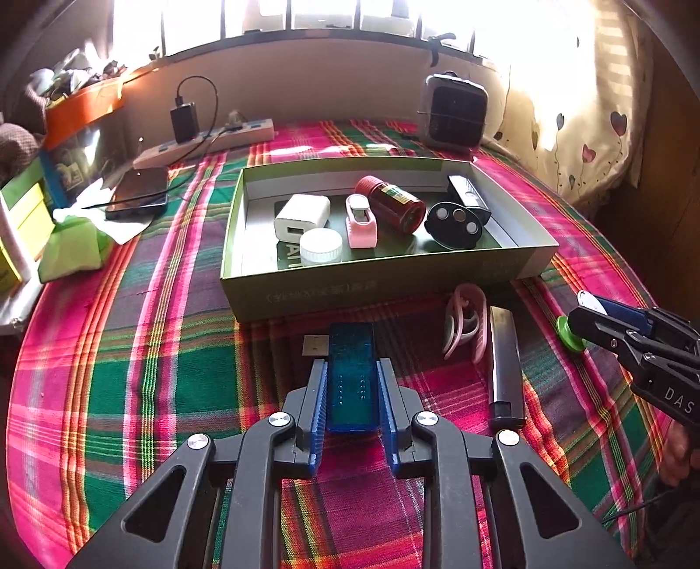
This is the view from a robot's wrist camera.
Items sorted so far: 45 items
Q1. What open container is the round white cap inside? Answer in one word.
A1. Box

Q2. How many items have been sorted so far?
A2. 45 items

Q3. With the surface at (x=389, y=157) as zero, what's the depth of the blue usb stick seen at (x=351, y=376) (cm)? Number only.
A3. -12.4

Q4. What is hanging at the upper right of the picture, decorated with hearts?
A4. A curtain

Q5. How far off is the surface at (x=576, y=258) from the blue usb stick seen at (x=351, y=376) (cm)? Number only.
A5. 28.3

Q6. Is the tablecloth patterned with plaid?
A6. Yes, the tablecloth has a plaid pattern.

